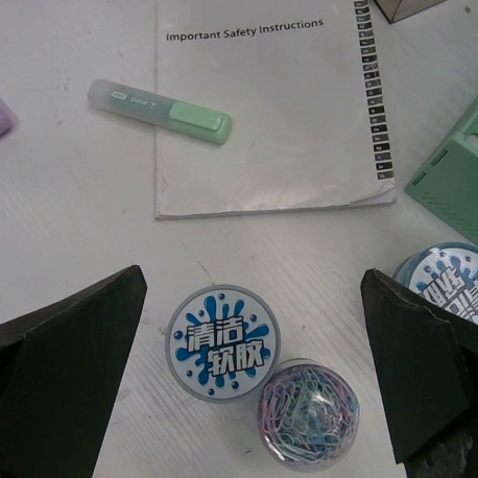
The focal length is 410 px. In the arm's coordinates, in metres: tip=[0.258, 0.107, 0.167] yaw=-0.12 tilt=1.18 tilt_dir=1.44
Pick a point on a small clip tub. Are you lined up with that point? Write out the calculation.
Small clip tub: pixel (308, 411)
Going straight down, the gripper lands at: (254, 305)
Gap right in the image ~ 0.032 m
Gap up in the image ~ -0.058 m
Image right, in the arm's axes = (cos(yaw), sin(yaw)) = (cos(-0.12), sin(-0.12)) = (0.993, -0.120)
Image up, in the arm's axes = (-sin(yaw), cos(yaw)) = (0.120, 0.993)
Move = gap right * image right + gap up * image up = 0.032 * (0.993, -0.120) + (-0.058) * (0.120, 0.993) = (0.025, -0.061) m
New position = tip + move = (0.258, 0.107) + (0.025, -0.061) = (0.283, 0.046) m
Distance to move = sqrt(0.025**2 + (-0.061)**2) = 0.066 m
Lined up (within 0.02 m)? 0.066 >= 0.02, so no
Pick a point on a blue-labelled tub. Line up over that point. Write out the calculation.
Blue-labelled tub: pixel (222, 340)
Going straight down, the gripper lands at: (254, 305)
Gap right in the image ~ -0.017 m
Gap up in the image ~ -0.019 m
Image right, in the arm's axes = (cos(yaw), sin(yaw)) = (cos(-0.12), sin(-0.12)) = (0.993, -0.120)
Image up, in the arm's axes = (-sin(yaw), cos(yaw)) = (0.120, 0.993)
Move = gap right * image right + gap up * image up = -0.017 * (0.993, -0.120) + (-0.019) * (0.120, 0.993) = (-0.019, -0.017) m
New position = tip + move = (0.258, 0.107) + (-0.019, -0.017) = (0.239, 0.090) m
Distance to move = sqrt((-0.019)**2 + (-0.017)**2) = 0.025 m
Already lined up (within 0.02 m)? 0.025 >= 0.02, so no
